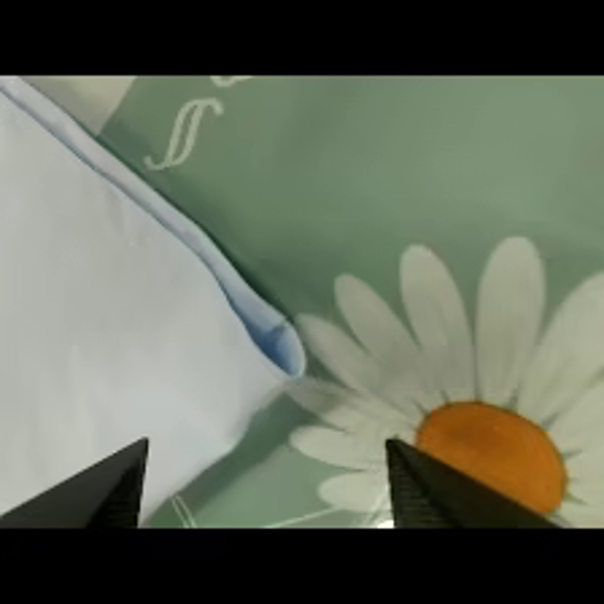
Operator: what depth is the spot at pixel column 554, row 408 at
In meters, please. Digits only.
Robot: 0.162
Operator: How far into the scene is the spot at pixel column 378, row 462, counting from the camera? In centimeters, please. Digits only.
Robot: 20.2
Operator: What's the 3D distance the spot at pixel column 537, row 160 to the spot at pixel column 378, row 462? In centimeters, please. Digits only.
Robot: 10.6
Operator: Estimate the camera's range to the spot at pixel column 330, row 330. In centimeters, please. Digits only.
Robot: 18.8
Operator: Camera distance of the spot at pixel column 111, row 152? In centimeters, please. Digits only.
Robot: 20.1
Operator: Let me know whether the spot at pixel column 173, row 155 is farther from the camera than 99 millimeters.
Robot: yes
